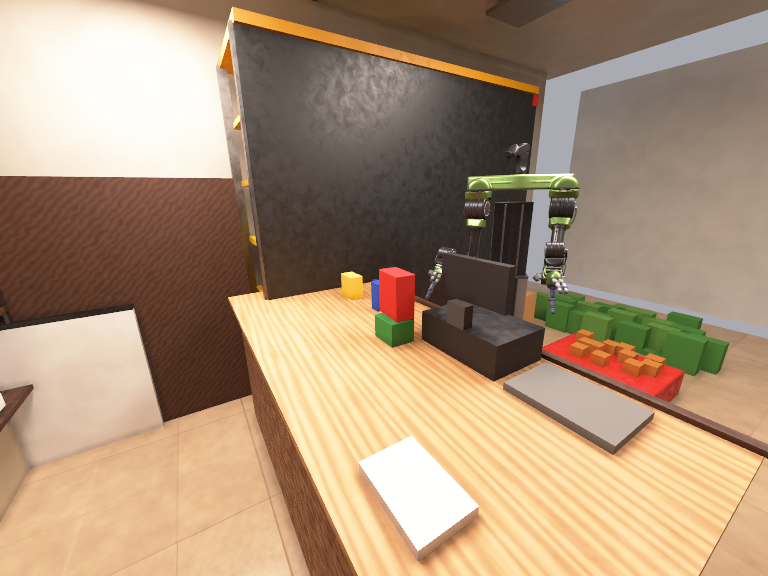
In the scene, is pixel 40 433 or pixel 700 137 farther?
pixel 700 137

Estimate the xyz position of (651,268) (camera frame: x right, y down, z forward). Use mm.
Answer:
(4091, -298, 4792)

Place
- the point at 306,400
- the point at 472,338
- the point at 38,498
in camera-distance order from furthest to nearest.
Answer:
the point at 38,498
the point at 472,338
the point at 306,400

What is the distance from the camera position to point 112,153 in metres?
2.226

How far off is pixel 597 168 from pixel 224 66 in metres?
5.532

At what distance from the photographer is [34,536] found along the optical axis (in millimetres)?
1625

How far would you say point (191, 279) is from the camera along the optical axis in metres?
2.303

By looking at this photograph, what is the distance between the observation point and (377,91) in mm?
2225

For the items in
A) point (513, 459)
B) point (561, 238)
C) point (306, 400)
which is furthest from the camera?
point (561, 238)

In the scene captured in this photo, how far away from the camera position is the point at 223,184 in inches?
89.27

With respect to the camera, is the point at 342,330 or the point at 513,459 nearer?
the point at 513,459

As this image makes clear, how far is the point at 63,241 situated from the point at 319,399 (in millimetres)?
2003

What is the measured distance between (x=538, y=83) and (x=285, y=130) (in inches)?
159.04

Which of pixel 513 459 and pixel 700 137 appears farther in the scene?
pixel 700 137

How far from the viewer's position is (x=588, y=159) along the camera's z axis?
527.6 cm

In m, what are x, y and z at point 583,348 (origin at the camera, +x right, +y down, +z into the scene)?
(1.796, 0.544, 2.820)

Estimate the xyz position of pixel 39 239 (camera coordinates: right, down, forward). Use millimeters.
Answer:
(-2026, -285, 1843)

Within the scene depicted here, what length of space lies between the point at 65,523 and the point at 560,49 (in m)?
5.864

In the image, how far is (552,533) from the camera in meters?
0.664

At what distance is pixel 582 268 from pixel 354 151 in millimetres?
5131

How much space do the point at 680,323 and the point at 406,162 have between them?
3.512m

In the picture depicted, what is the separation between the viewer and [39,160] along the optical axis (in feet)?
6.727

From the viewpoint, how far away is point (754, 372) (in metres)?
2.967
